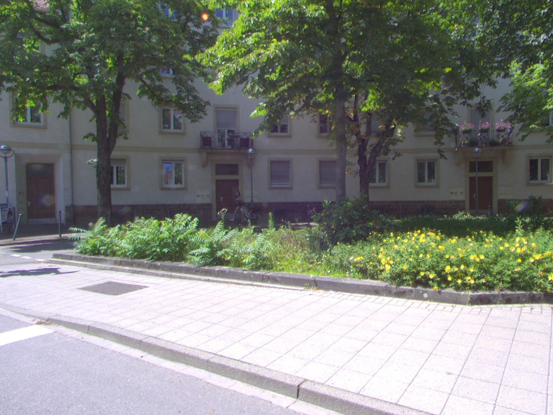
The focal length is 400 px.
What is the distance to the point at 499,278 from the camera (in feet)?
15.8

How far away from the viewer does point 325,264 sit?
274 inches

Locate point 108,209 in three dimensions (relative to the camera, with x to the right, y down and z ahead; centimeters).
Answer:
(-764, 7, 1875)

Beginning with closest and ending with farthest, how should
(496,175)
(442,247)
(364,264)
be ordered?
(442,247) < (364,264) < (496,175)

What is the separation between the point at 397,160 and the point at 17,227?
20.5 metres

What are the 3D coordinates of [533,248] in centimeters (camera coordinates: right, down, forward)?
(346, 53, 508)

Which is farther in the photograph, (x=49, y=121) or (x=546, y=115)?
(x=49, y=121)

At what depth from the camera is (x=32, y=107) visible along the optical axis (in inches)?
818

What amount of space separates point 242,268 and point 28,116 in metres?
18.6

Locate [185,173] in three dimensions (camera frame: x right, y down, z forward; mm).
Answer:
(-5178, -1905, 23133)

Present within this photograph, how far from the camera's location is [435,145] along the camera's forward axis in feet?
66.3

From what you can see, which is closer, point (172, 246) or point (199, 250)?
point (199, 250)

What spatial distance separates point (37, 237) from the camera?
1658 cm

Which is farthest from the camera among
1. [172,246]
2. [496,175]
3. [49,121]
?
[496,175]

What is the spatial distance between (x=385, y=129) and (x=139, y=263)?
1476cm

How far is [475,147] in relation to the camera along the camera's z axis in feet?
72.2

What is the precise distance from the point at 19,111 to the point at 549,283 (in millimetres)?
18863

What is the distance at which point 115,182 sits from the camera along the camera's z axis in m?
22.3

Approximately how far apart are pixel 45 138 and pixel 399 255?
20664 mm

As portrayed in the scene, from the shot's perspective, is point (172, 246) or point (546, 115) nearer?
point (172, 246)

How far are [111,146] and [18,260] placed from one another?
8.69 m

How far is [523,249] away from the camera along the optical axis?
5.02 metres

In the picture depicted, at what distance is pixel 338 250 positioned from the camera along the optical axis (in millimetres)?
6554
